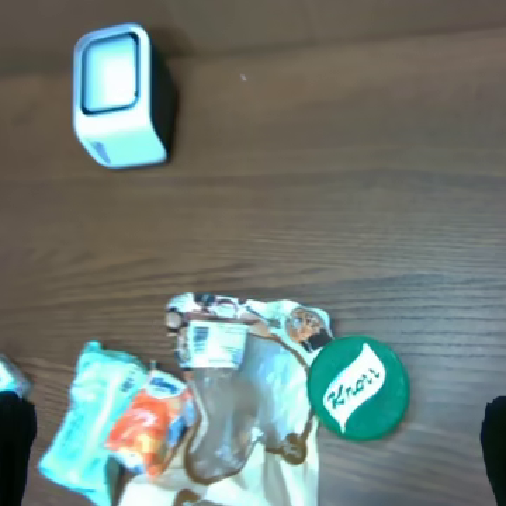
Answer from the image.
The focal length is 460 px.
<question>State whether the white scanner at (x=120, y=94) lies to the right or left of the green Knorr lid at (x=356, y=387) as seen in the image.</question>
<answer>left</answer>
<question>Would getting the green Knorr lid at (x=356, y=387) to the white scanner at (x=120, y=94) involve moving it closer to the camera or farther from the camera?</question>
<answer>farther</answer>
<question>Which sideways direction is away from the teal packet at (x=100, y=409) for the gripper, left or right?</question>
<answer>right</answer>
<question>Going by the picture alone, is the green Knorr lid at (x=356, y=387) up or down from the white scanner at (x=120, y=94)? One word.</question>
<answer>down</answer>
